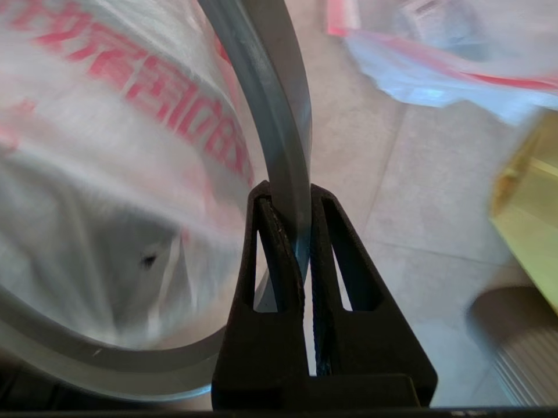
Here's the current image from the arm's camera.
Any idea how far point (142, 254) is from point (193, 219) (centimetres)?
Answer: 4.8 cm
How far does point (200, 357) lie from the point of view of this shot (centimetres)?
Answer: 16.8 cm
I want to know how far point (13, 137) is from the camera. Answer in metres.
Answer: 0.188 m
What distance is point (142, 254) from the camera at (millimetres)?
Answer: 237 mm
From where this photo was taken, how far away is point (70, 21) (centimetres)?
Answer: 17.3 cm
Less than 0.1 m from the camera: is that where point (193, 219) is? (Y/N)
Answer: N
